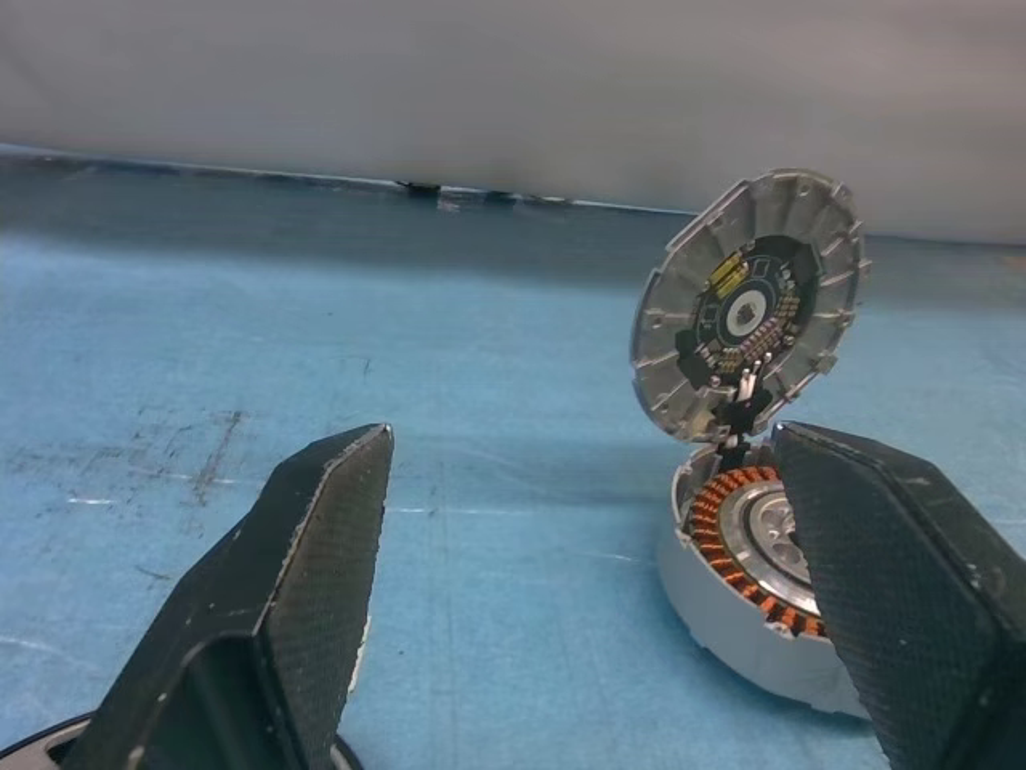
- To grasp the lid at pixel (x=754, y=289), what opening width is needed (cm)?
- Maybe 9.4 centimeters.
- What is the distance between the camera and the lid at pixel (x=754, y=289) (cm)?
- It's roughly 21.2 centimeters from the lens.
